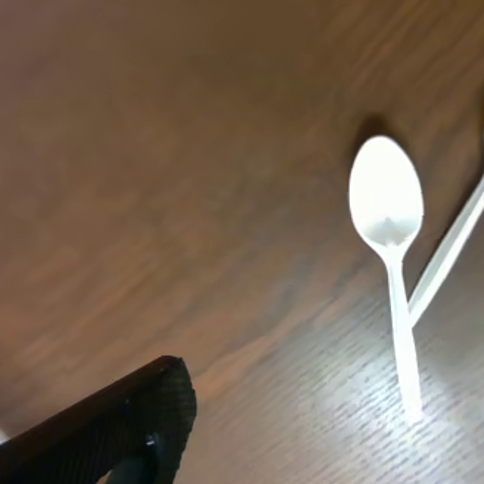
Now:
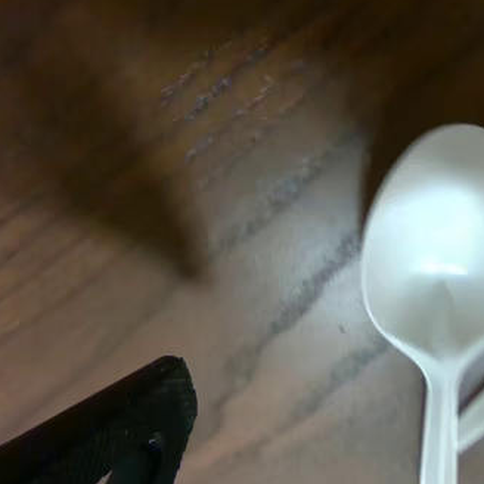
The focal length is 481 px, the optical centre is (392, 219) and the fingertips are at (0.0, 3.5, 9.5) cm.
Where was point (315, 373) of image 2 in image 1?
[337, 273]
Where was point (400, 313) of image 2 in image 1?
[370, 229]
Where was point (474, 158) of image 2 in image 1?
[389, 155]
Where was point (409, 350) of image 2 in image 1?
[376, 246]
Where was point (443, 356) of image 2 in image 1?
[391, 248]
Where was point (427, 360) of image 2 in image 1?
[384, 251]
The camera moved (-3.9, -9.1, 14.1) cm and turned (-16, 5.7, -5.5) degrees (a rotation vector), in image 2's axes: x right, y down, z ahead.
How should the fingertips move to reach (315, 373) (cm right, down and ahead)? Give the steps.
In image 1: (337, 273)
Lens distortion: small
Without the rotation = (337, 273) rotated by (16, -5.7, 5.5) degrees = (288, 129)
Parallax in y = 129 - 373 = -244 px
Pixels from centre = 129 - 219 = -90 px
Depth = (focal length * move down - pixels from centre * move ahead) / parallax = (481 * (-9.1) - (-90) * 14.1) / (-244) = (-4377.1 - (-1269)) / (-244) = -3108.1 / (-244) = 12.7 cm
Right of the camera = (x - centre x) * depth / focal length = (315 - 392) * 12.7 / 481 = -2.0 cm
Down from the camera = (y - centre y) * depth / focal length = (373 - 219) * 12.7 / 481 = 4.1 cm
Offset = (right, down, depth) - fingertips = (-2.0, 4.1, 12.7) - (0.0, 3.5, 9.5) = (-2.0, 0.6, 3.2) cm
Would closing now pinch that exact spot? no
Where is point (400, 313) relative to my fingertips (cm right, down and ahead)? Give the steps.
In image 1: (370, 229)
Lens distortion: small
Without the rotation = (370, 229) rotated by (16, -5.7, 5.5) degrees = (326, 87)
Parallax in y = 87 - 313 = -226 px
Pixels from centre = 87 - 219 = -132 px
Depth = (focal length * move down - pixels from centre * move ahead) / parallax = (481 * (-9.1) - (-132) * 14.1) / (-226) = (-4377.1 - (-1861.2)) / (-226) = -2515.9 / (-226) = 11.1 cm
Right of the camera = (x - centre x) * depth / focal length = (400 - 392) * 11.1 / 481 = 0.2 cm
Down from the camera = (y - centre y) * depth / focal length = (313 - 219) * 11.1 / 481 = 2.2 cm
Offset = (right, down, depth) - fingertips = (0.2, 2.2, 11.1) - (0.0, 3.5, 9.5) = (0.2, -1.3, 1.6) cm
Would closing now pinch that exact spot? no
